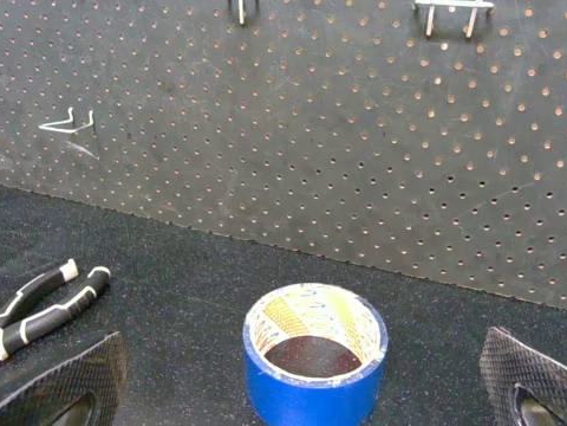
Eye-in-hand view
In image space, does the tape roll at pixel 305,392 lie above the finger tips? no
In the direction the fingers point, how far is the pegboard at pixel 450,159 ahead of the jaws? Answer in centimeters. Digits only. 23.7
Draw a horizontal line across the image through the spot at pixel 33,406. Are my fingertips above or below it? above
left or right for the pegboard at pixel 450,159 right
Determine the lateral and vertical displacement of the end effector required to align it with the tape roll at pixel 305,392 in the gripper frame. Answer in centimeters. 0.1 to the left and 10.9 down
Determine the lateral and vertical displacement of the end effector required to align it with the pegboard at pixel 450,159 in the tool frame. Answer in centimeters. 11.7 to the right and 3.7 down
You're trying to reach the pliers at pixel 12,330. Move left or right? left
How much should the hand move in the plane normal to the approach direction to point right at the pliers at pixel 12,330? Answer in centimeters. 21.7 to the left and 13.3 down
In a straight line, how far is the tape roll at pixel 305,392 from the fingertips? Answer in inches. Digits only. 5.0
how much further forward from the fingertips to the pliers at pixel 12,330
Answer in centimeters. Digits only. 13.1
